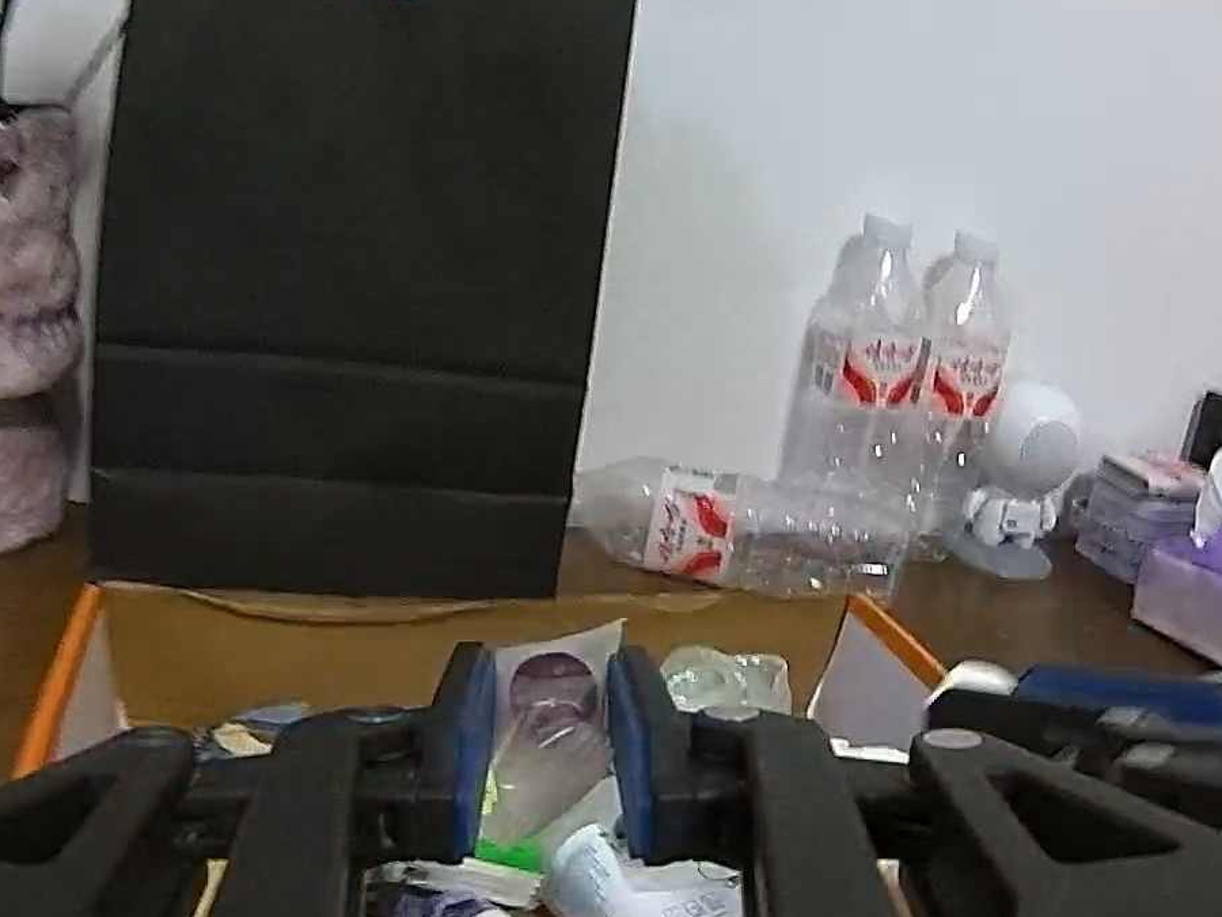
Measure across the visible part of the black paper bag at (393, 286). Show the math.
Physical size ≈ 25.0 cm
Edges: (100, 256), (595, 308)
Size in pixels = √((595 - 100)² + (308 - 256)²) = 498 px
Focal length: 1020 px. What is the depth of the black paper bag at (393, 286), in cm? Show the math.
Distance from the camera = focal length · physical size / size in pixels = 1020 · 25.0 / 498 = 51.2 cm
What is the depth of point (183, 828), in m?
0.084
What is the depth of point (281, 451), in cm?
50.7
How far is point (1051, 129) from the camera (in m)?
0.650
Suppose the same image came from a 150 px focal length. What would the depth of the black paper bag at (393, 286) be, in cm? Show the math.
Distance from the camera = focal length · physical size / size in pixels = 150 · 25.0 / 498 = 7.5 cm
